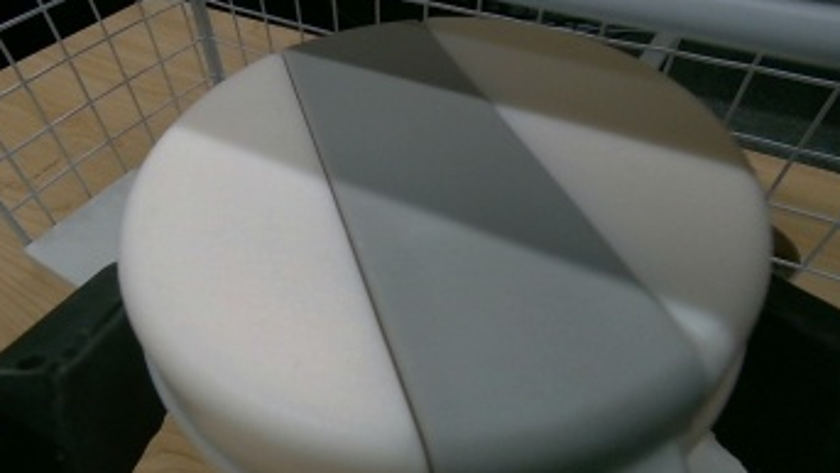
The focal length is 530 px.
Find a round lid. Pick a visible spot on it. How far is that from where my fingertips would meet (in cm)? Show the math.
Where the fingertips would meet: at (413, 258), depth ≈ 11.2 cm
Round lid: at (446, 246), depth ≈ 6.0 cm
Forward = object depth − fingertip depth = 6.0 − 11.2 = -5.2 cm
Right of the fingertips ≈ 0.0 cm
Down from the fingertips ≈ -0.4 cm
Straight-line distance = √(forward² + right² + down²) = √((-5.2)² + 0.0² + (-0.4)²) = 5.2 cm
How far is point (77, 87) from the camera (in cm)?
42.1
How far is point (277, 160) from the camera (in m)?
0.071
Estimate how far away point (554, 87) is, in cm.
7.8
